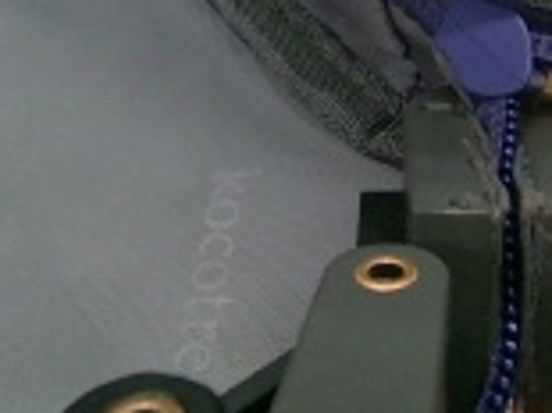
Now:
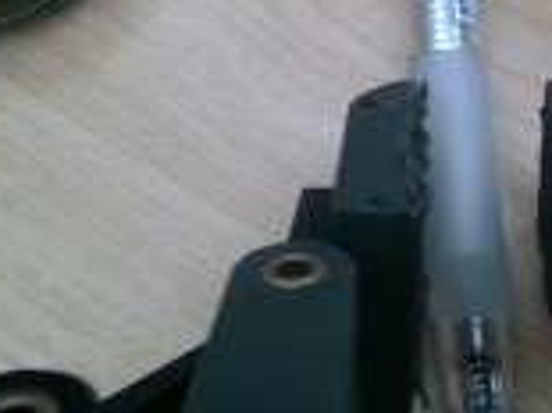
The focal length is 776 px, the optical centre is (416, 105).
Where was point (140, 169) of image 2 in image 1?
out of view
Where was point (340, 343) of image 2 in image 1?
on the gripper
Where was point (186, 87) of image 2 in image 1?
out of view
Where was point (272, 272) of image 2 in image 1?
on the gripper
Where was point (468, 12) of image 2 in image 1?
out of view
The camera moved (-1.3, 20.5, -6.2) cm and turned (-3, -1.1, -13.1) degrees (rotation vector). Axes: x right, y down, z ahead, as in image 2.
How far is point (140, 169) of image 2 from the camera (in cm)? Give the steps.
In image 1: out of view, so can't triangulate
Estimated depth ≈ 11.6 cm
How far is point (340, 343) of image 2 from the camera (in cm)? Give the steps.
In image 1: it moves with the camera, so can't triangulate
Estimated depth ≈ 6.1 cm
